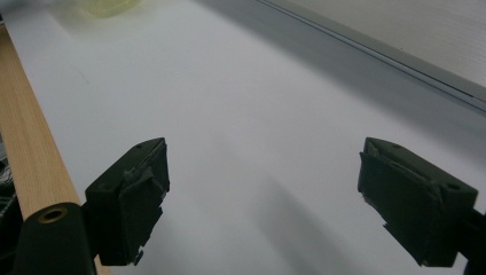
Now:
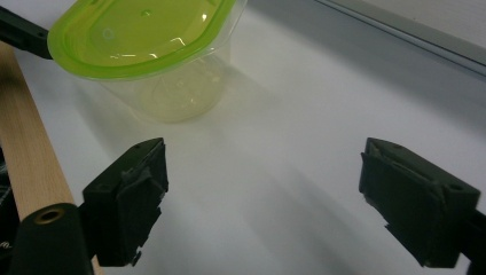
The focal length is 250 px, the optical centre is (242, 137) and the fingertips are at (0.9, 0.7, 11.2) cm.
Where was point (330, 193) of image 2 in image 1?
[319, 198]
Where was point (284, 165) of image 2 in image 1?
[276, 172]
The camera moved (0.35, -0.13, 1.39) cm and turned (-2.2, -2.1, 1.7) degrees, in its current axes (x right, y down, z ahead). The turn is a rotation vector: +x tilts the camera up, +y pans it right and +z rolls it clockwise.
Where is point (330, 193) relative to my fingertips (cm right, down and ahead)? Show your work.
In image 1: (319, 198)
Lens distortion: small
Without the rotation = (319, 198) rotated by (2.2, 2.1, -1.7) degrees = (330, 186)
Disparity in y = 186 - 193 = -7 px, too small to triangulate
Estimated depth ≈ 13.5 cm
Right of the camera = (x - centre x) × depth / focal length = (330 - 242) × 13.5 / 250 = 4.8 cm
Down from the camera = (y - centre y) × depth / focal length = (193 - 137) × 13.5 / 250 = 3.0 cm
From the fingertips = (right, down, depth) - fingertips = (4.8, 3.0, 13.5) - (0.9, 0.7, 11.2) = (3.9, 2.3, 2.3) cm
Between the fingers? no
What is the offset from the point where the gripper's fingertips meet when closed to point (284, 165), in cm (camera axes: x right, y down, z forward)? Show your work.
In image 1: (276, 172)
Lens distortion: small
Without the rotation = (276, 172) rotated by (2.2, 2.1, -1.7) degrees = (286, 161)
Disparity in y = 161 - 165 = -4 px, too small to triangulate
Estimated depth ≈ 14.7 cm
Right of the camera = (x - centre x) × depth / focal length = (284 - 242) × 14.7 / 250 = 2.5 cm
Down from the camera = (y - centre y) × depth / focal length = (165 - 137) × 14.7 / 250 = 1.6 cm
From the fingertips = (right, down, depth) - fingertips = (2.5, 1.6, 14.7) - (0.9, 0.7, 11.2) = (1.6, 0.9, 3.5) cm
Between the fingers? no
